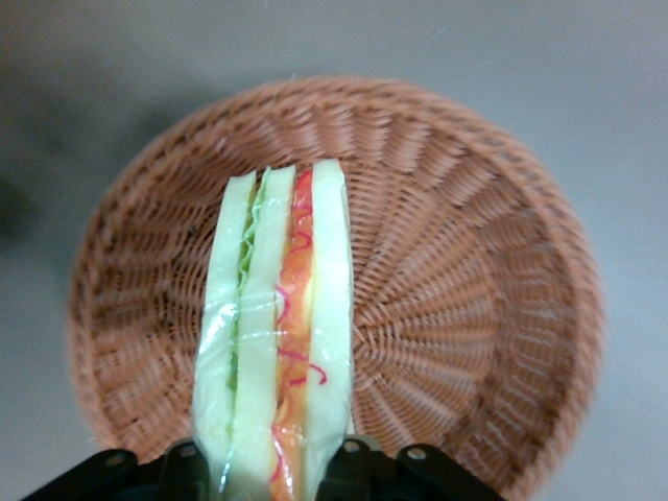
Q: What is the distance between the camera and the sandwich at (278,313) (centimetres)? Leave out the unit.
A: 12.5
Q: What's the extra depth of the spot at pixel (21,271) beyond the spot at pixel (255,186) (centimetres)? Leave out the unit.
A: 11.2
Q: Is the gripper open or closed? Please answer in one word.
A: Open
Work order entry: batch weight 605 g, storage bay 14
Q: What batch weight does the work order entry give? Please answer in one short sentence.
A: The batch weight is 605 g.
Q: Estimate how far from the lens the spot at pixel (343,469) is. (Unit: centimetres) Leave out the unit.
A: 10.0
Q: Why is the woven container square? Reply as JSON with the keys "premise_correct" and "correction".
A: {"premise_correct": false, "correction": "The woven container is round, not square."}
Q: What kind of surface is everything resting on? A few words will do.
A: A plain, smooth grey surface
